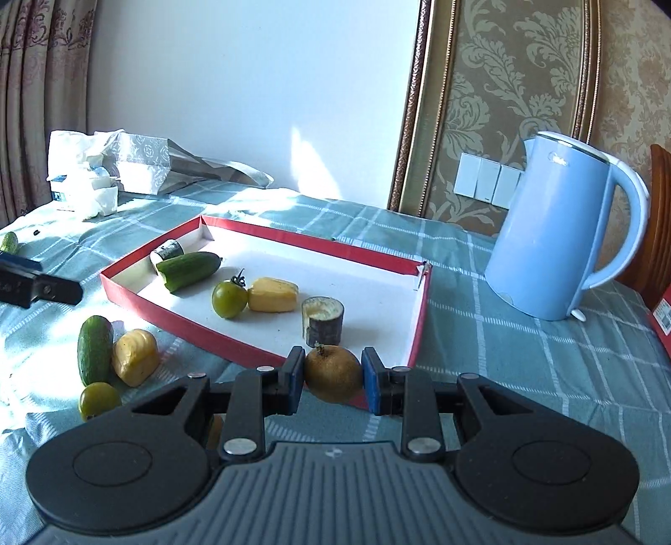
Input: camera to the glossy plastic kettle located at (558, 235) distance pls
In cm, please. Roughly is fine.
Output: The depth is 31 cm.
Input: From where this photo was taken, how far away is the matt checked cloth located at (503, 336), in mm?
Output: Close to 312 mm.
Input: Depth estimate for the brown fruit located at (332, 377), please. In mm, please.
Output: The brown fruit located at (332, 377) sits about 125 mm away.
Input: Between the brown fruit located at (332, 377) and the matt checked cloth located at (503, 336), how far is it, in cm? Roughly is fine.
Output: They're about 27 cm apart.
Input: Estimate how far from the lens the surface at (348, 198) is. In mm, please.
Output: It's 770 mm away.
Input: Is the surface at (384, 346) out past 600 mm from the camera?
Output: Nope
